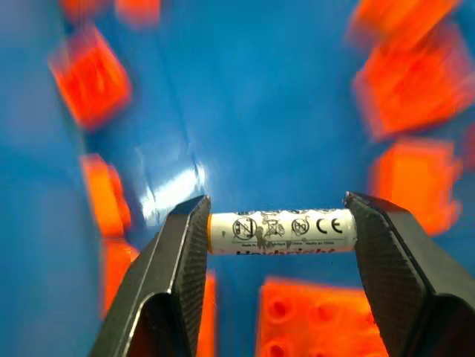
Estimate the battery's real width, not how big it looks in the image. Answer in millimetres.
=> 14 mm
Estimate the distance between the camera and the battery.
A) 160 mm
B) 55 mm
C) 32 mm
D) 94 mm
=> D) 94 mm
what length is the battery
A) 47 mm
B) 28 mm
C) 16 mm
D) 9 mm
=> A) 47 mm
